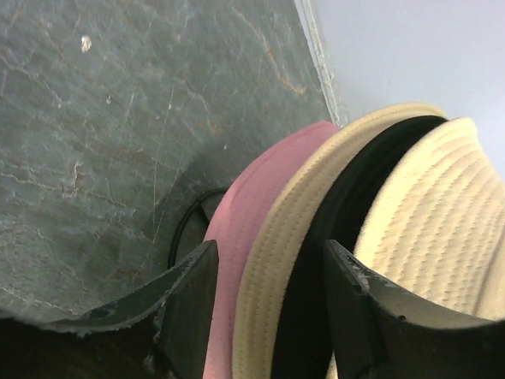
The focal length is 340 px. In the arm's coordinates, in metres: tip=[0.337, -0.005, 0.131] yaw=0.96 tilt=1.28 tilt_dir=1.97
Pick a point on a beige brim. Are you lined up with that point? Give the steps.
Beige brim: pixel (272, 257)
Going straight down, the gripper lands at: (98, 243)
Gap right in the picture ~ 0.006 m
Gap up in the picture ~ -0.005 m
Picture right, in the arm's axes = (cos(yaw), sin(yaw)) = (cos(0.96), sin(0.96)) = (0.574, 0.819)
Picture up, in the arm's axes = (-sin(yaw), cos(yaw)) = (-0.819, 0.574)
Move = gap right * picture right + gap up * picture up = 0.006 * (0.574, 0.819) + (-0.005) * (-0.819, 0.574) = (0.008, 0.002) m
Target = tip + move = (0.337, -0.005) + (0.008, 0.002) = (0.345, -0.003) m
Length of the move = sqrt(0.008**2 + 0.002**2) = 0.008 m
Lined up (within 0.02 m)? 0.008 < 0.02, so yes
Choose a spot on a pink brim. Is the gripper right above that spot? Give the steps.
Pink brim: pixel (238, 218)
Going straight down, the gripper lands at: (98, 243)
Gap right in the picture ~ 0.024 m
Gap up in the picture ~ 0.014 m
Picture right, in the arm's axes = (cos(yaw), sin(yaw)) = (cos(0.96), sin(0.96)) = (0.574, 0.819)
Picture up, in the arm's axes = (-sin(yaw), cos(yaw)) = (-0.819, 0.574)
Move = gap right * picture right + gap up * picture up = 0.024 * (0.574, 0.819) + 0.014 * (-0.819, 0.574) = (0.002, 0.028) m
Target = tip + move = (0.337, -0.005) + (0.002, 0.028) = (0.339, 0.023) m
Length of the move = sqrt(0.002**2 + 0.028**2) = 0.028 m
Lined up (within 0.02 m)? 0.028 >= 0.02, so no
